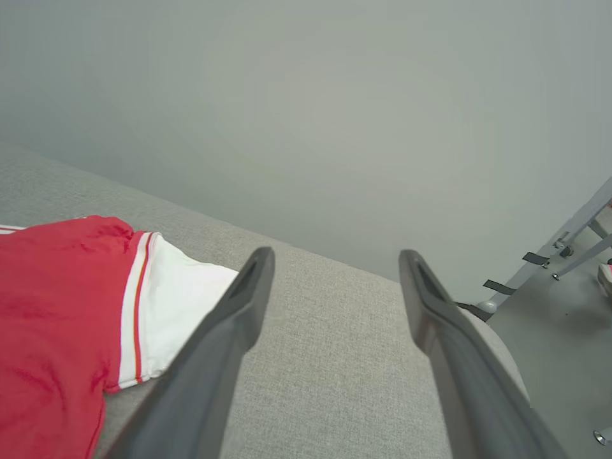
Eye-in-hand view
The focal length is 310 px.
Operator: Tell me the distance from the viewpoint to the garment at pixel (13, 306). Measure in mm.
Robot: From the lens, the garment at pixel (13, 306) is about 248 millimetres away.
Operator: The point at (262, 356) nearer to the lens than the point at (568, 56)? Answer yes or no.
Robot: yes
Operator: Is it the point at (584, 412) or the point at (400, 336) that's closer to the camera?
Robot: Between the point at (584, 412) and the point at (400, 336), the one that comes first in depth is the point at (400, 336).
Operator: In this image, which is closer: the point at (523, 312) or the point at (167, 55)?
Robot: For the point at (523, 312) versus the point at (167, 55), closer to the camera is the point at (167, 55).
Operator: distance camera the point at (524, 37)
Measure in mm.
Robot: The point at (524, 37) has a depth from the camera of 382 millimetres.
